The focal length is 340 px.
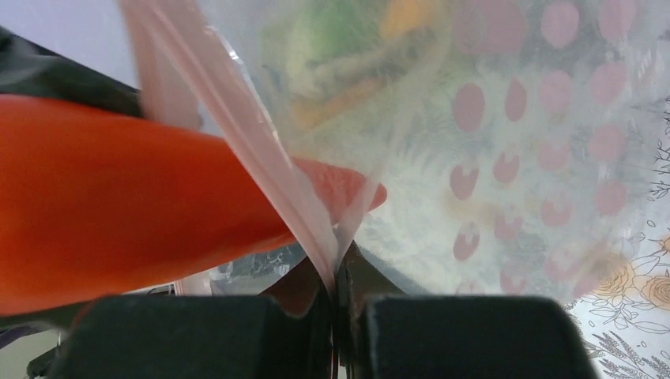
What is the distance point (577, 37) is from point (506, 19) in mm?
71

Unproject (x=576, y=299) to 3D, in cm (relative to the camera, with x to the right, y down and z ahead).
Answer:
(21.4, 9.6, 30.4)

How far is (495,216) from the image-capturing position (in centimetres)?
35.5

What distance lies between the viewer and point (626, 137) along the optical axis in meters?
0.277

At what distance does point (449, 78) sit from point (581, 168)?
0.167 metres

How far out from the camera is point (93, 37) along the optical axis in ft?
1.813

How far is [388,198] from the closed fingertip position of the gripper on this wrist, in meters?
0.317

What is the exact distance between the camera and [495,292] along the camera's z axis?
0.356 meters

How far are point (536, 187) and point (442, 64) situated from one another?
0.175m

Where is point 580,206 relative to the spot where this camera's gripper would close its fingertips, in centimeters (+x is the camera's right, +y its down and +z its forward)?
(21.6, -0.7, 15.2)

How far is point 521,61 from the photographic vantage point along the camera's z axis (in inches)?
13.18

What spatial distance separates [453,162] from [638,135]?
6.35 inches

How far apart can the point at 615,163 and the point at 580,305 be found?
0.129 metres

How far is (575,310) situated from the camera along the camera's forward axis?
0.305 m

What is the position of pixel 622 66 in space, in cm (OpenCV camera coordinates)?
(23.4, -10.5, 27.9)

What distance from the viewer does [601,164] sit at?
0.950ft

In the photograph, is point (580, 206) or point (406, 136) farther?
point (406, 136)

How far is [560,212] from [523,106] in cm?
10.8

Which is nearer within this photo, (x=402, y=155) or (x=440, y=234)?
(x=440, y=234)

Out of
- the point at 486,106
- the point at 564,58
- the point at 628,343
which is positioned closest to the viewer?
the point at 628,343

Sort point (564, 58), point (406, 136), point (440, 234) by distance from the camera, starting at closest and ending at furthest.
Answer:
point (564, 58), point (440, 234), point (406, 136)

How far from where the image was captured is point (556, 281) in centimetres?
31.5

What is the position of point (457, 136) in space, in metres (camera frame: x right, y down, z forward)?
(0.135, -0.064, 0.384)

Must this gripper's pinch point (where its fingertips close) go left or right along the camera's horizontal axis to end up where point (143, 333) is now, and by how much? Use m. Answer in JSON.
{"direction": "left", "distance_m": 0.017}

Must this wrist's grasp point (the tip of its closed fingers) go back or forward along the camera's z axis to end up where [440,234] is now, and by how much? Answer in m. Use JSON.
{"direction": "forward", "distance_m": 0.253}

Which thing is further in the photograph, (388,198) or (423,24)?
(388,198)

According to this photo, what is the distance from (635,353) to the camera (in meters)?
0.275
